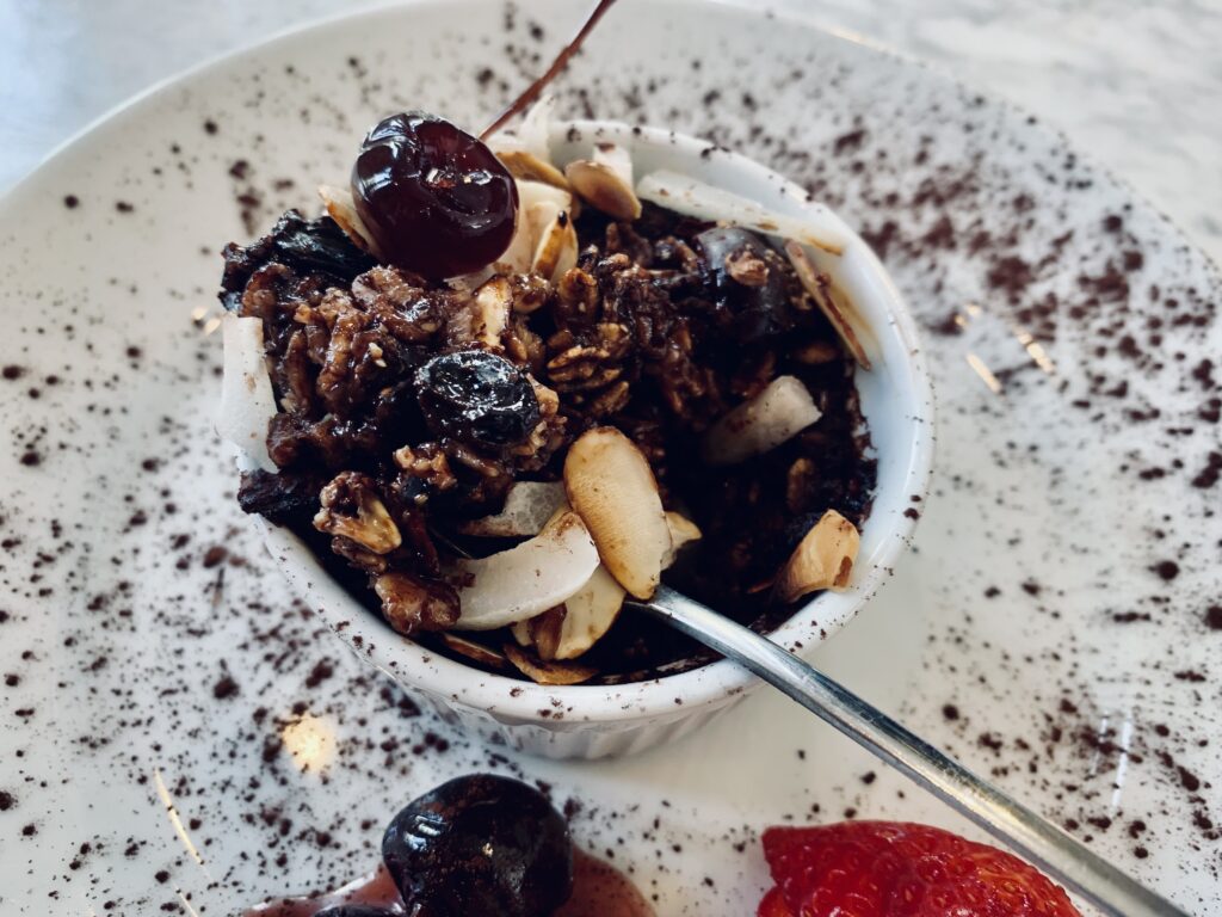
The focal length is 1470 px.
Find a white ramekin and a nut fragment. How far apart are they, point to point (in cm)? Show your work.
White ramekin: at (718, 678), depth ≈ 17.3 cm
Nut fragment: at (618, 506), depth ≈ 17.5 cm
Gap in the image plane ≈ 2.3 cm
Depth gap = 17.5 - 17.3 = 0.2 cm
Total distance = √(gap in the image plane² + depth gap²) = √(2.3² + 0.2²) = 2.3 cm
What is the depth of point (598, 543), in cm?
17.6
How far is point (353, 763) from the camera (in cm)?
20.4
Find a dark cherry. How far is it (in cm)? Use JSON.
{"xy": [433, 196], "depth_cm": 17.6}
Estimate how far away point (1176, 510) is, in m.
0.223
